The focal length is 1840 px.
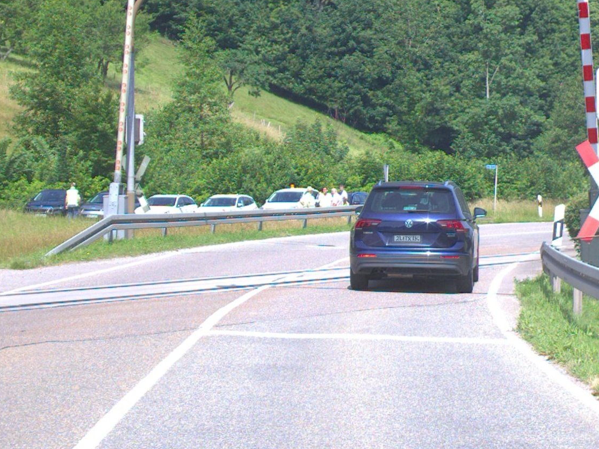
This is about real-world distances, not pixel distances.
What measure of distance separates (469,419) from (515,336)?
7539mm

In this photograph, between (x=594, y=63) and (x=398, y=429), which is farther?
(x=594, y=63)

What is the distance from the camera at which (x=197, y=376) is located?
14.9 metres

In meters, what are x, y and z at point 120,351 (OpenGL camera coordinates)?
(-1.64, -1.16, -16.91)

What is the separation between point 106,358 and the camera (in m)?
16.4

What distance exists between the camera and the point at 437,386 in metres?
14.4

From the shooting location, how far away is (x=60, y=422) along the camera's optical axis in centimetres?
1185

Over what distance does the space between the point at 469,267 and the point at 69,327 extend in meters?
7.84

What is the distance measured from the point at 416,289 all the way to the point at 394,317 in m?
5.80

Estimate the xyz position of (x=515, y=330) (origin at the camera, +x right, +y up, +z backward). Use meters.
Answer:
(2.44, -1.19, -20.70)

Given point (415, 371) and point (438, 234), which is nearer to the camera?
point (415, 371)

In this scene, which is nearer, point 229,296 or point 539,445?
point 539,445

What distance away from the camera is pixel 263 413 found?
1255cm

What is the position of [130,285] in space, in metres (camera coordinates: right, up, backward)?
(-2.48, -0.90, -27.24)

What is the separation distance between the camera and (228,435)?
11405 mm

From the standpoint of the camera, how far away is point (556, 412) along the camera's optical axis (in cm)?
1286

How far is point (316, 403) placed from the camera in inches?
519

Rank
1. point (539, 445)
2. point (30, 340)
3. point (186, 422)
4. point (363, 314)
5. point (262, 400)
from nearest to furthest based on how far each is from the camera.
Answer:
point (539, 445) < point (186, 422) < point (262, 400) < point (30, 340) < point (363, 314)

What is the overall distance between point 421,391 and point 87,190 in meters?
60.3

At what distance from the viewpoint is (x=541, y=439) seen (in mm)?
11470

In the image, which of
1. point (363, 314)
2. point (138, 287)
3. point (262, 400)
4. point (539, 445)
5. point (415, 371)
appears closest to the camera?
point (539, 445)

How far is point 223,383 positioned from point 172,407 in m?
1.76

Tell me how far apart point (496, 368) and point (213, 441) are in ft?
18.0
